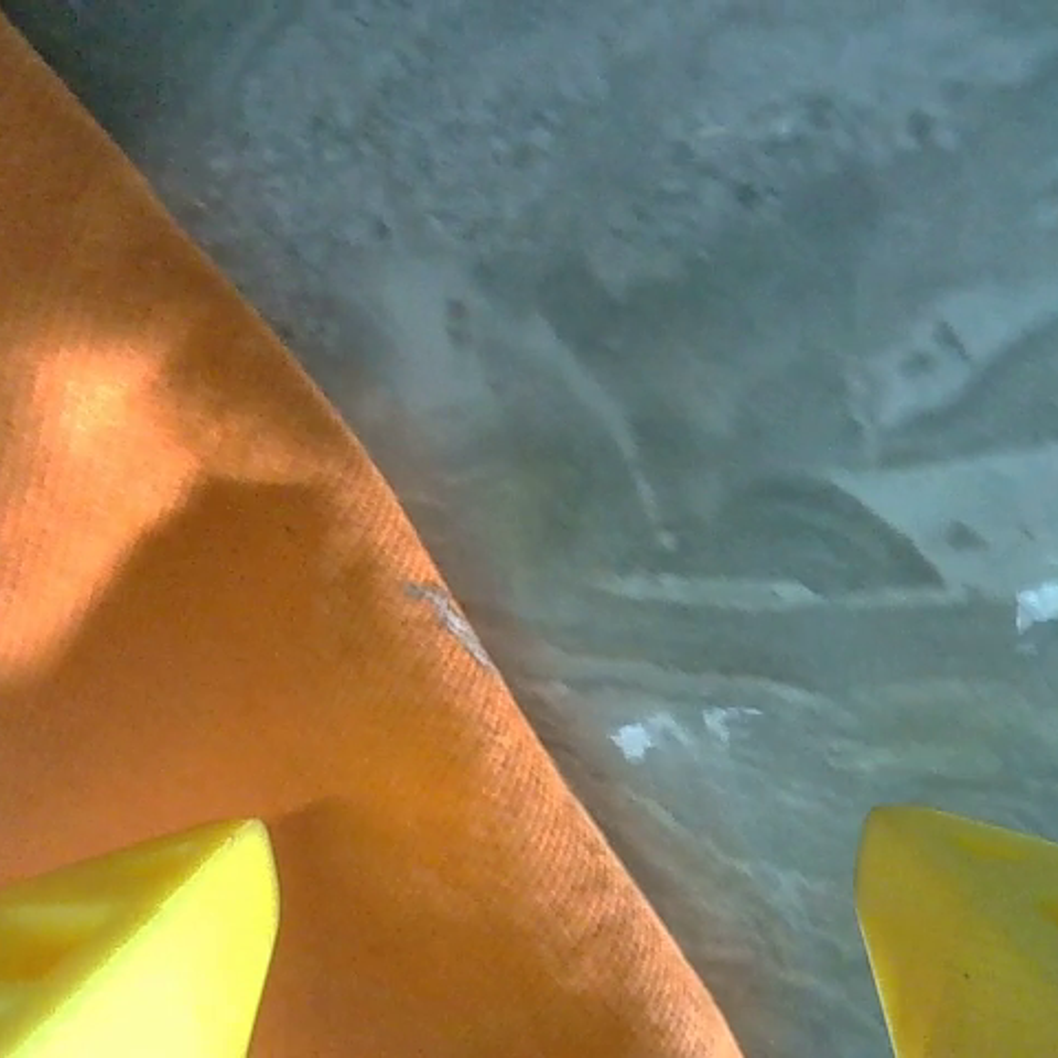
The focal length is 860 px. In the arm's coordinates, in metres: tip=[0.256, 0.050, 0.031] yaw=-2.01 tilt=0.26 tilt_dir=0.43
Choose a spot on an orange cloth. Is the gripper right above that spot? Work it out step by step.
Orange cloth: pixel (148, 607)
Going straight down, the gripper lands at: (593, 764)
Offset right in the image ≈ -0.055 m
Offset up in the image ≈ 0.021 m
Image right, in the arm's axes = (cos(yaw), sin(yaw)) = (cos(-2.01), sin(-2.01)) = (-0.425, -0.905)
Image up, in the arm's axes = (-sin(yaw), cos(yaw)) = (0.905, -0.425)
Move = offset right × image right + offset up × image up = -0.055 × (-0.425, -0.905) + 0.021 × (0.905, -0.425) = (0.042, 0.041) m
Goal = tip + move = (0.256, 0.050) + (0.042, 0.041) = (0.298, 0.091) m
Distance to move = √(0.042² + 0.041²) = 0.059 m
Lined up (within 0.02 m)? 0.059 ≥ 0.02, so no
